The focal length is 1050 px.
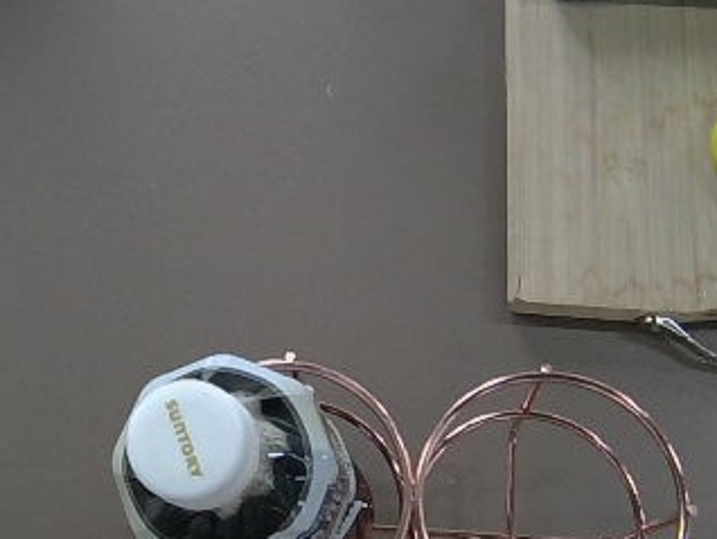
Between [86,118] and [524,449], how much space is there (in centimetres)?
26.6

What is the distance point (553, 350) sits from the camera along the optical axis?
1.651 ft

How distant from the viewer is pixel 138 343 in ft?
1.575

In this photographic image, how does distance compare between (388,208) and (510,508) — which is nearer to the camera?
(510,508)

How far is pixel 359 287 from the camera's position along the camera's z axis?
504mm

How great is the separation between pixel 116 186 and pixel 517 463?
0.232 metres

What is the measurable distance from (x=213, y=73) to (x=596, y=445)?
26.1cm

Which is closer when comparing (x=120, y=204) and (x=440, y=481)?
(x=440, y=481)

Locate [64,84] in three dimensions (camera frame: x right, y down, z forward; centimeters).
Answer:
(-14.8, -9.3, 52.7)

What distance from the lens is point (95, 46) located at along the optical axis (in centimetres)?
53.7

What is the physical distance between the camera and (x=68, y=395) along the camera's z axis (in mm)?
467

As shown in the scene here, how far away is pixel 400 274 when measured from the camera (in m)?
0.509

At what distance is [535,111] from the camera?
0.542m

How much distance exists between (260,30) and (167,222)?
0.117 metres

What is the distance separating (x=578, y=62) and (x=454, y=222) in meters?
0.109

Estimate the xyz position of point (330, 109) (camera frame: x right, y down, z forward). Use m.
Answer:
(-0.015, -0.080, 0.538)

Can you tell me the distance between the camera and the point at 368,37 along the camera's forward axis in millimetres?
557

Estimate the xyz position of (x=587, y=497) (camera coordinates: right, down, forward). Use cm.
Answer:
(10.3, 10.3, 47.7)

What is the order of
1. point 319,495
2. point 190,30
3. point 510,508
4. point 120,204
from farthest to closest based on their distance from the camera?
point 190,30, point 120,204, point 510,508, point 319,495

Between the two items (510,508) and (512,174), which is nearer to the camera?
(510,508)

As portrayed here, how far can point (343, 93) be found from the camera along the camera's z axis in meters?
0.543

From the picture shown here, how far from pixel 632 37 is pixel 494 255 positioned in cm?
14.2

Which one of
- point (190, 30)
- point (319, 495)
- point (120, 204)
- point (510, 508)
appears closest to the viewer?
point (319, 495)
